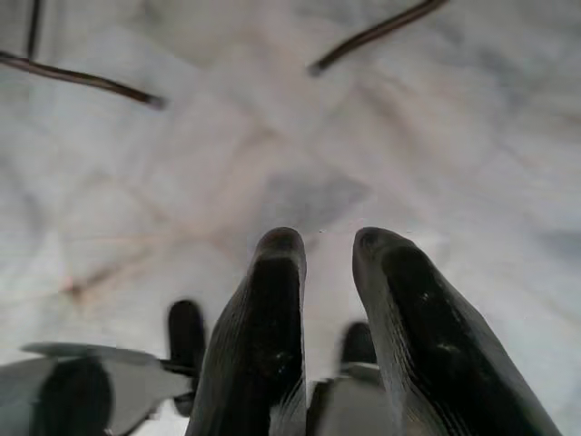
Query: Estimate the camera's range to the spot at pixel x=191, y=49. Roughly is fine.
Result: about 82 cm
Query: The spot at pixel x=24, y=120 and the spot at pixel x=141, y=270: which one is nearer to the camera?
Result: the spot at pixel x=141, y=270
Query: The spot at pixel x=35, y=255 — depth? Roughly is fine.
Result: about 76 cm
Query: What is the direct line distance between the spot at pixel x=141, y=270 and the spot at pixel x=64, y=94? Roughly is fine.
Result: about 46 cm
